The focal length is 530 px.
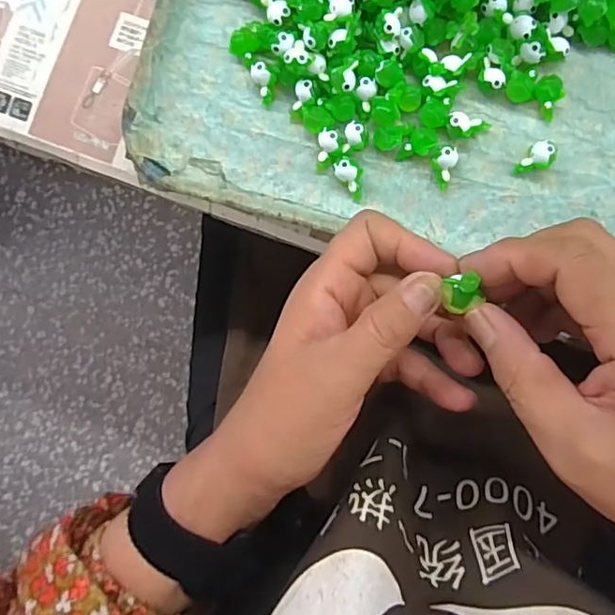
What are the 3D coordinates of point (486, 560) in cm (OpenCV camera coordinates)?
(8.6, 11.6, 26.4)

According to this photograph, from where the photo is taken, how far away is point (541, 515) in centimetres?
29.2

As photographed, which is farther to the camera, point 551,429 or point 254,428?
point 254,428

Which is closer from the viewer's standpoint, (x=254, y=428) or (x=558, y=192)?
(x=254, y=428)

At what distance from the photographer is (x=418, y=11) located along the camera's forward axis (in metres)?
0.276

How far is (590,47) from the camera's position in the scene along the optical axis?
281 millimetres

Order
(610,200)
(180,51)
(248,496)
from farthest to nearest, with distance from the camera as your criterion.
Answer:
(180,51), (610,200), (248,496)

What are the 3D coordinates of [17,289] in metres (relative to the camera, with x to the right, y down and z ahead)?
(-0.603, -0.053, 1.222)

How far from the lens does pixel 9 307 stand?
4.036 ft

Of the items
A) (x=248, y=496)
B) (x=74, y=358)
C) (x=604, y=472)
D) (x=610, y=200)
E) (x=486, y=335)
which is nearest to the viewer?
(x=604, y=472)

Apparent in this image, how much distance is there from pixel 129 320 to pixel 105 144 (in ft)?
2.846

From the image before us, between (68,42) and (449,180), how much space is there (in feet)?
0.857

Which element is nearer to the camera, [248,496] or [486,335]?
[486,335]

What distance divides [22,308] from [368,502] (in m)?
1.159

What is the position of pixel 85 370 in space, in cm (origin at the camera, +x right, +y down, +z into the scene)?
(-44.7, 11.6, 120.3)

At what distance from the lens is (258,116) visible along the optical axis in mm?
321

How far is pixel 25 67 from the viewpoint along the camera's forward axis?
1.144ft

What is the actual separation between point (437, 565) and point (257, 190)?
0.727ft

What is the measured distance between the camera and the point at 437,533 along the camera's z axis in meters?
0.284

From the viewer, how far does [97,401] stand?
1.203 meters

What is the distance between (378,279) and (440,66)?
5.25 inches

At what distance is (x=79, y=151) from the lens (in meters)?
0.350

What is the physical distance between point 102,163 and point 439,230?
21.8cm
